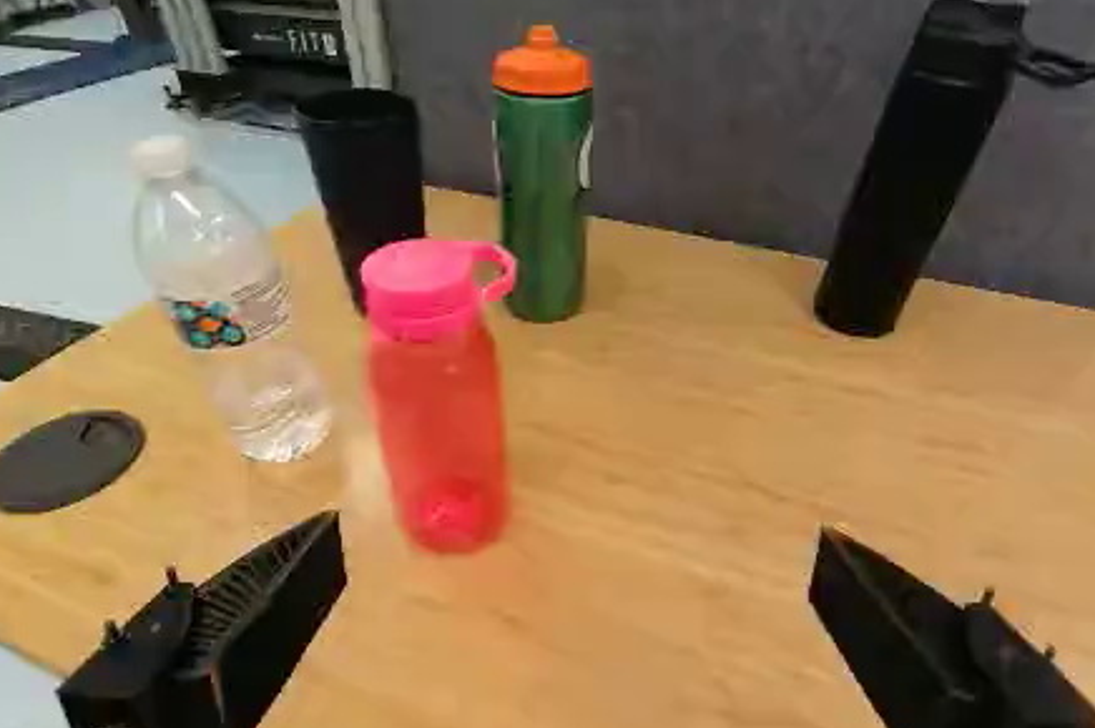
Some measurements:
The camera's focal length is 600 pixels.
grip width for the pink bottle at x=435, y=405: 6 cm
width of the green bottle at x=543, y=217: 7 cm
the green bottle at x=543, y=217 major axis length: 22 cm
nearer item, the divider at x=706, y=8 vs the green bottle at x=543, y=217: The green bottle
lens-to-pink bottle at x=435, y=405 distance: 29 cm
